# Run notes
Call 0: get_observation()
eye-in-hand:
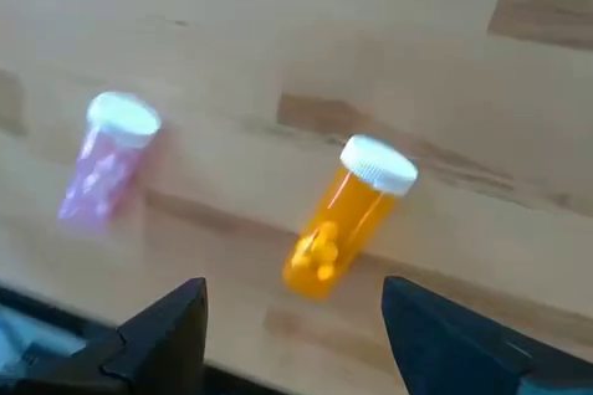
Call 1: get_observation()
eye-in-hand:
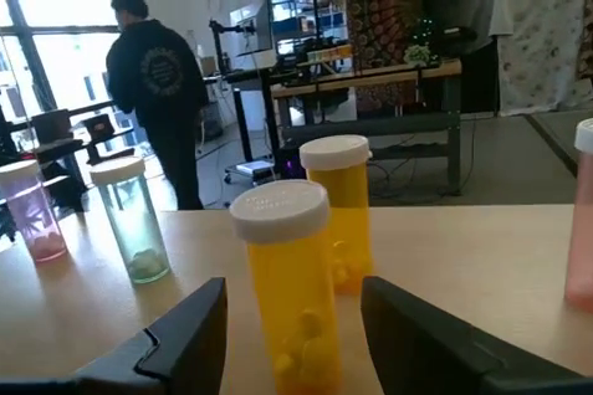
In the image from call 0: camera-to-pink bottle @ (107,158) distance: 18 cm
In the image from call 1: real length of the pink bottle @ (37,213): 7 cm
